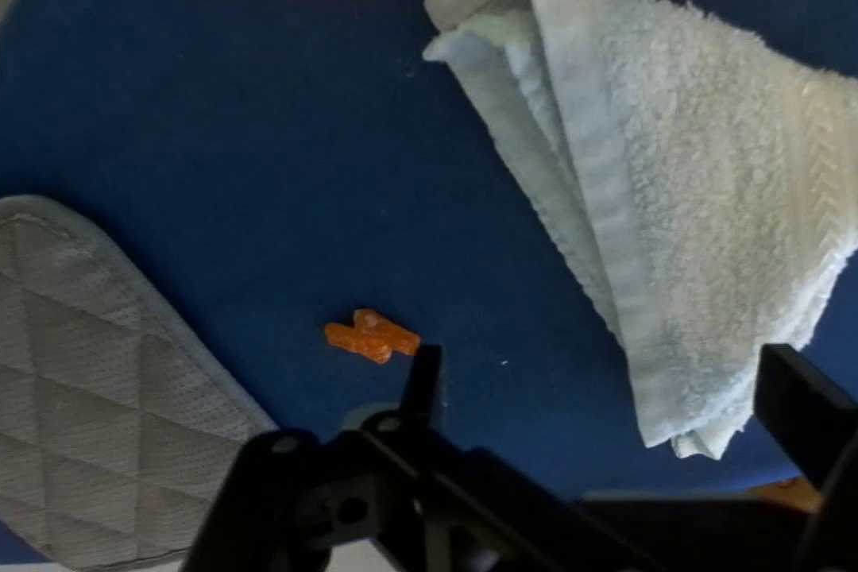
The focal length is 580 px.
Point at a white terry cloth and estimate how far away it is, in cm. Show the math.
Pixel: (714, 164)
Endpoints: (450, 31), (826, 303)
Span in pixels = √((826 − 450)² + (303 − 31)²) = 464 px
Actual span ≈ 15.9 cm
Distance = focal length × actual span / span in pixels = 580 × 15.9 / 464 = 19.9 cm
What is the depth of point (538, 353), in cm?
25.3
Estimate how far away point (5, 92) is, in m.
0.219
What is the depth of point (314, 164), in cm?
22.1
